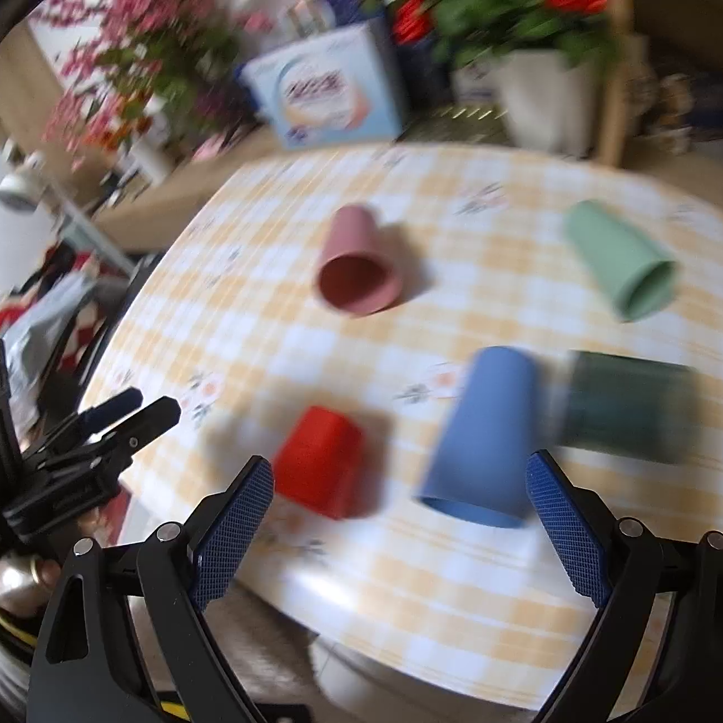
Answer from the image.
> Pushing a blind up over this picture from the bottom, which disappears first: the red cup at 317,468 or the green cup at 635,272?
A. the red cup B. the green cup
A
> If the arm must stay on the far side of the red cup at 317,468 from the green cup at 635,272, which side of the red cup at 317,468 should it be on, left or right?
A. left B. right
A
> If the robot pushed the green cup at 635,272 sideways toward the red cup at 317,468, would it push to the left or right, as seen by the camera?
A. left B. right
A
